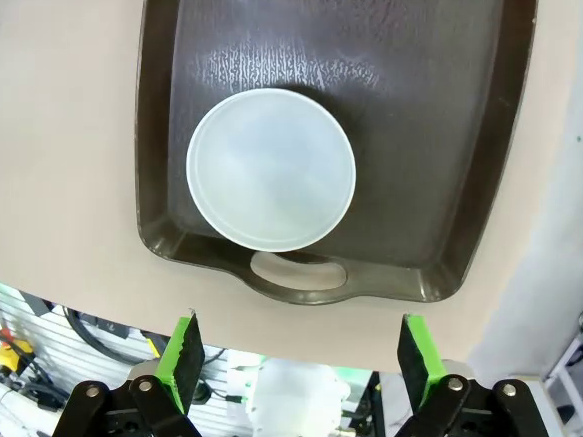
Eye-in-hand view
How far from the camera would you say the bluish bowl is?

~11.3 inches

